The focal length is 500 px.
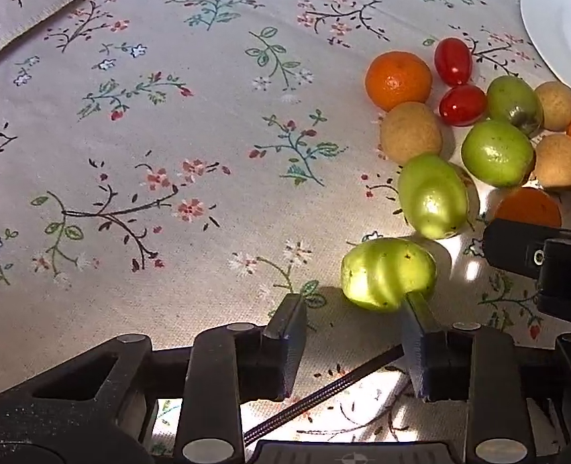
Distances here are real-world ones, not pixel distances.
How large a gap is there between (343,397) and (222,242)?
2.91 inches

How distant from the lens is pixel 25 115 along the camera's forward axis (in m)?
0.217

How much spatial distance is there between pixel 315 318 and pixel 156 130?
4.26 inches

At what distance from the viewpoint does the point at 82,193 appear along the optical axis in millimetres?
197

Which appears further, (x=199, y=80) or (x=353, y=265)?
(x=199, y=80)

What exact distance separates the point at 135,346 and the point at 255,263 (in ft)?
0.308

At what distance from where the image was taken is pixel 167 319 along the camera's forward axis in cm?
17.6

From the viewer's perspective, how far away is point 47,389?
0.083m

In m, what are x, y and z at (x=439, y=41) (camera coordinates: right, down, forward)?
(0.082, -0.102, 0.247)

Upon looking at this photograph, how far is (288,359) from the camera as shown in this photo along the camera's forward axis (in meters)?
0.109

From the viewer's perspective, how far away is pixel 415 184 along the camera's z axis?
19.0 cm

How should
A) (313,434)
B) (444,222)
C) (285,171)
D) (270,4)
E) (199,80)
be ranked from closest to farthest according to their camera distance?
1. (313,434)
2. (444,222)
3. (285,171)
4. (199,80)
5. (270,4)

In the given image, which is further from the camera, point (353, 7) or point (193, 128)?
point (353, 7)

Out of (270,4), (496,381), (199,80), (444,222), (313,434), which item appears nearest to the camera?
(496,381)

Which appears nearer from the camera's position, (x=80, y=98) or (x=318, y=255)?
(x=318, y=255)

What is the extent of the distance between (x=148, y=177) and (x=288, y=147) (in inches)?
2.46

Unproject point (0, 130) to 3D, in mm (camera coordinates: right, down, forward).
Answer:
(-139, -45, 211)

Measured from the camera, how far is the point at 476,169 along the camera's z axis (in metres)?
0.207

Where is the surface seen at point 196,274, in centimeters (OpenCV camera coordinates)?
(-3.3, 1.6, 18.6)

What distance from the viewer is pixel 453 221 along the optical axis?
18.6 centimetres

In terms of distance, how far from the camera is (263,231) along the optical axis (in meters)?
0.198

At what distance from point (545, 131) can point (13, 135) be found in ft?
0.885

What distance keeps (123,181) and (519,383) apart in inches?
6.77
